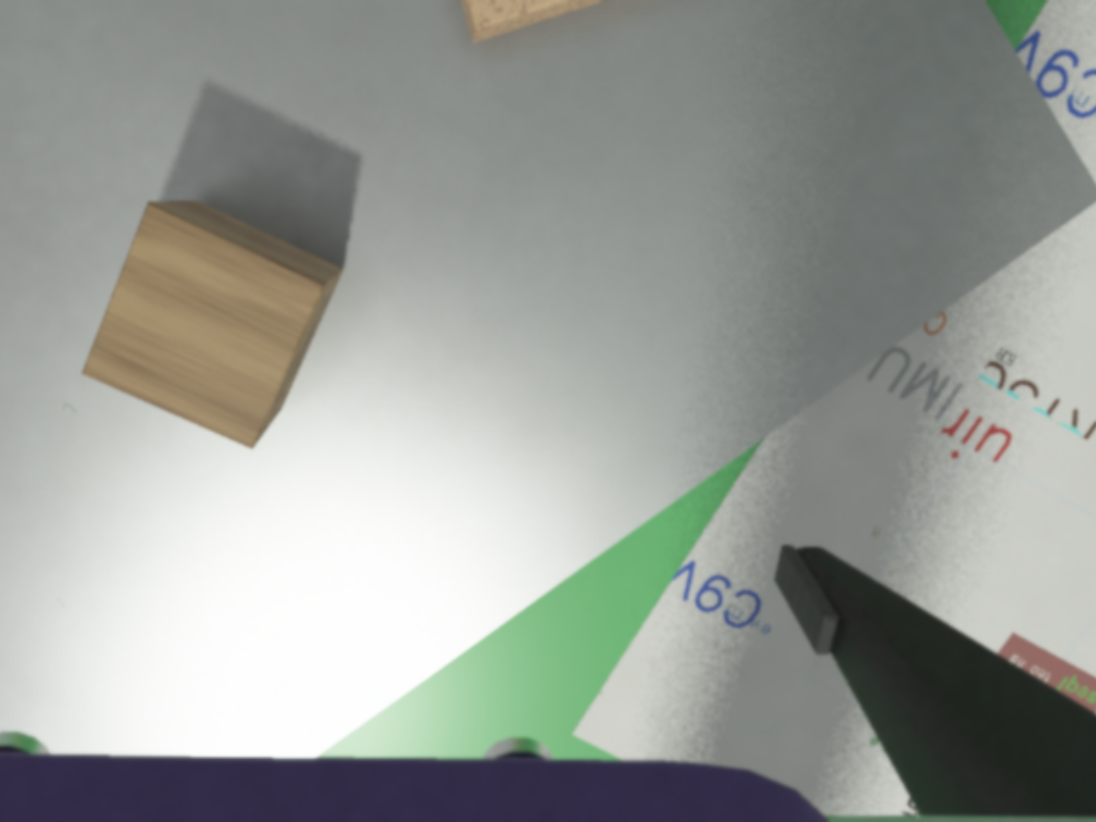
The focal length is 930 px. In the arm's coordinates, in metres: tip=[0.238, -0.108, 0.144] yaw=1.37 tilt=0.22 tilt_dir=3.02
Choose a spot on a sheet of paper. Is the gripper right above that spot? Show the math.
Sheet of paper: pixel (949, 480)
Spot straight below the gripper: (395, 348)
Gap right in the image ~ 0.167 m
Gap up in the image ~ -0.036 m
Image right, in the arm's axes = (cos(yaw), sin(yaw)) = (cos(1.37), sin(1.37)) = (0.199, 0.980)
Image up, in the arm's axes = (-sin(yaw), cos(yaw)) = (-0.980, 0.199)
Move = gap right * image right + gap up * image up = 0.167 * (0.199, 0.980) + (-0.036) * (-0.980, 0.199) = (0.069, 0.156) m
Goal = tip + move = (0.238, -0.108) + (0.069, 0.156) = (0.307, 0.048) m
Length of the move = sqrt(0.069**2 + 0.156**2) = 0.171 m
Lined up (within 0.02 m)? 0.171 >= 0.02, so no
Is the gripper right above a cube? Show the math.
Cube: pixel (211, 319)
Spot straight below the gripper: (395, 348)
Gap right in the image ~ -0.042 m
Gap up in the image ~ 0.014 m
Image right, in the arm's axes = (cos(yaw), sin(yaw)) = (cos(1.37), sin(1.37)) = (0.199, 0.980)
Image up, in the arm's axes = (-sin(yaw), cos(yaw)) = (-0.980, 0.199)
Move = gap right * image right + gap up * image up = -0.042 * (0.199, 0.980) + 0.014 * (-0.980, 0.199) = (-0.022, -0.038) m
Goal = tip + move = (0.238, -0.108) + (-0.022, -0.038) = (0.216, -0.146) m
Length of the move = sqrt((-0.022)**2 + (-0.038)**2) = 0.044 m
Lined up (within 0.02 m)? 0.044 >= 0.02, so no
